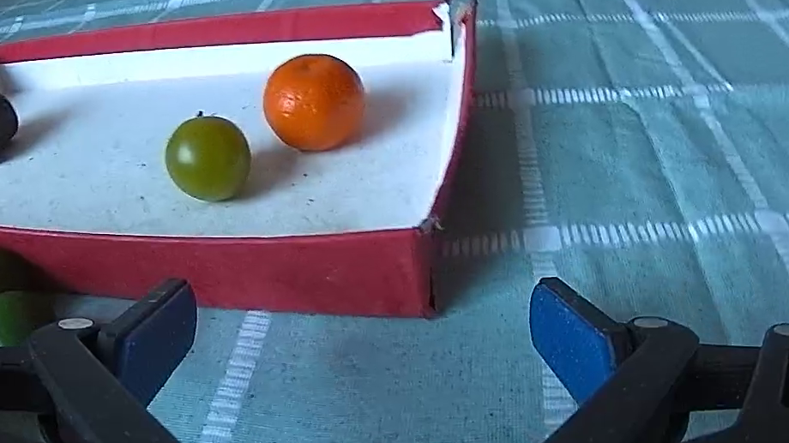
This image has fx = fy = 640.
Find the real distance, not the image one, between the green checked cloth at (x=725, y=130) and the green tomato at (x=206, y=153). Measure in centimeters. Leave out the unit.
22.4
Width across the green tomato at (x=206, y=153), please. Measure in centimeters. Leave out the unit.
3.5
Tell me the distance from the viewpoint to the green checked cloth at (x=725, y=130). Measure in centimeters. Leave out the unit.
25.6
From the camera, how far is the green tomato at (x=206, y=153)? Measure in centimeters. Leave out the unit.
24.6
